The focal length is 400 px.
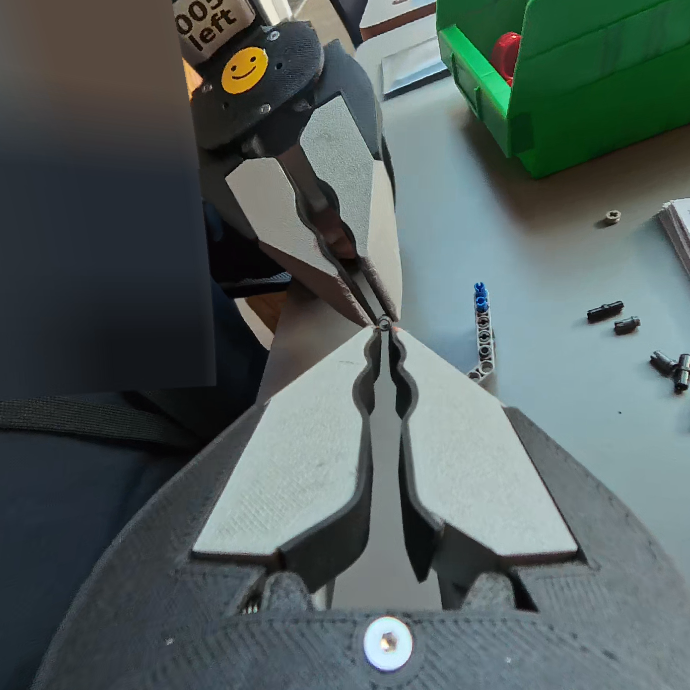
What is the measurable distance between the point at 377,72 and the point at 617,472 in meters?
0.53

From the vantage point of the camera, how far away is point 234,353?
276 mm

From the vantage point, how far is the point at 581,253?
0.22 metres

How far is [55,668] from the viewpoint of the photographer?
0.05 meters

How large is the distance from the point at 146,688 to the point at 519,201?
0.29 meters

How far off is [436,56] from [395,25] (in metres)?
0.20

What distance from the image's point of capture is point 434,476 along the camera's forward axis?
0.07 meters

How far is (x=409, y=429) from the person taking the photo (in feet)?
0.29

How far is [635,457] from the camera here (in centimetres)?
14.3

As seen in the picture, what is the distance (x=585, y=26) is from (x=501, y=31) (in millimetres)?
202

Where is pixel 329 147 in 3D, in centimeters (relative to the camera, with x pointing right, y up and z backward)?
(-0.5, 8.1, -17.4)

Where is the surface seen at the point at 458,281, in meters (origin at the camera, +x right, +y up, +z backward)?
(0.072, 0.038, -0.241)

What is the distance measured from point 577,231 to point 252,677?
10.11 inches

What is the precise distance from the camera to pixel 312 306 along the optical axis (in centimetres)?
28.2

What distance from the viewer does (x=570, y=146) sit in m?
0.25

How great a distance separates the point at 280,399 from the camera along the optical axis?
9.9 centimetres

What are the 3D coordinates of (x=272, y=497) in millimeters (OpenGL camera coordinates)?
(-13, -28, -73)
